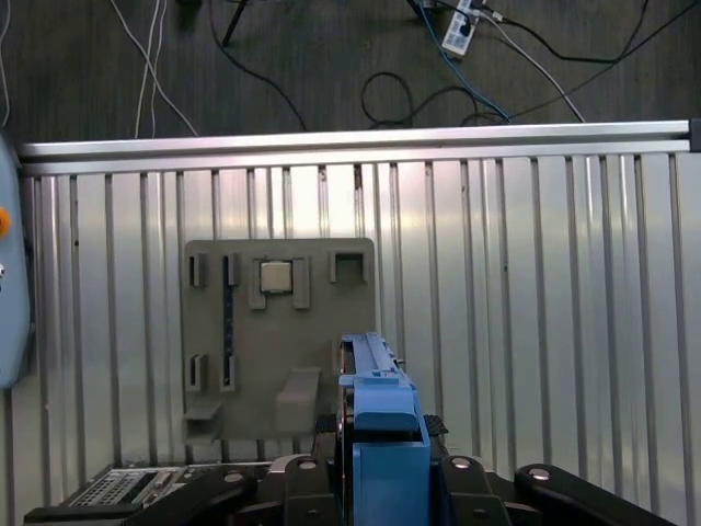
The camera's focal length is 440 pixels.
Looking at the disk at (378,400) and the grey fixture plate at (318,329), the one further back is the grey fixture plate.
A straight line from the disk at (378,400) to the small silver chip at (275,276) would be 35 cm long.
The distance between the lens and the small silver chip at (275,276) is 47 cm.
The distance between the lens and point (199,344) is 47 cm.
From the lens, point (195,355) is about 47 cm away.
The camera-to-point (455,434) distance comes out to 48 cm.
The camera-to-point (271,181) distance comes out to 49 cm.
